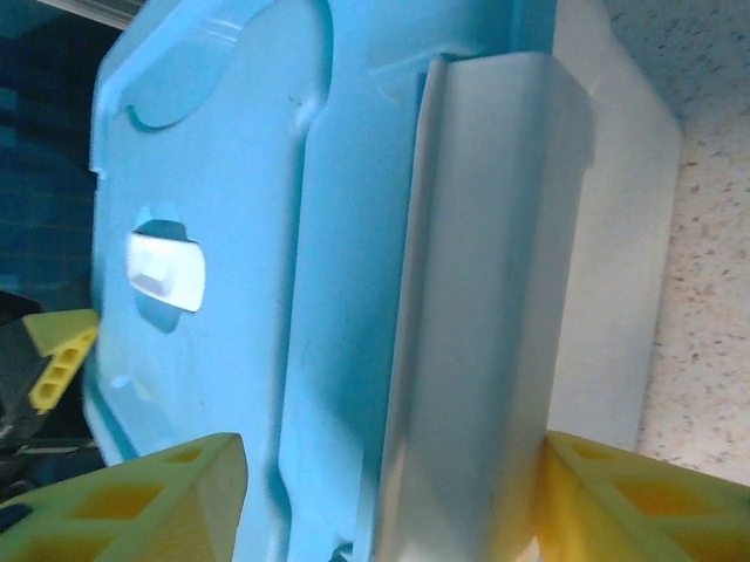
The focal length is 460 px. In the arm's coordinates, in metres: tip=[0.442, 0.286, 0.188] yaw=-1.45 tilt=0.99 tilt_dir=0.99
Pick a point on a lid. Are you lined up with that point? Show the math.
Lid: pixel (236, 164)
Going straight down, the gripper lands at: (383, 455)
Offset right in the picture ~ -0.054 m
Offset up in the picture ~ 0.075 m
Picture right, in the arm's axes = (cos(yaw), sin(yaw)) = (cos(-1.45), sin(-1.45)) = (0.121, -0.993)
Picture up, in the arm's axes = (-sin(yaw), cos(yaw)) = (0.993, 0.121)
Move = offset right * picture right + offset up * picture up = -0.054 * (0.121, -0.993) + 0.075 * (0.993, 0.121) = (0.068, 0.063) m
Target = tip + move = (0.442, 0.286) + (0.068, 0.063) = (0.510, 0.349) m
Distance to move = sqrt(0.068**2 + 0.063**2) = 0.093 m
Lined up (within 0.02 m)? 0.093 >= 0.02, so no
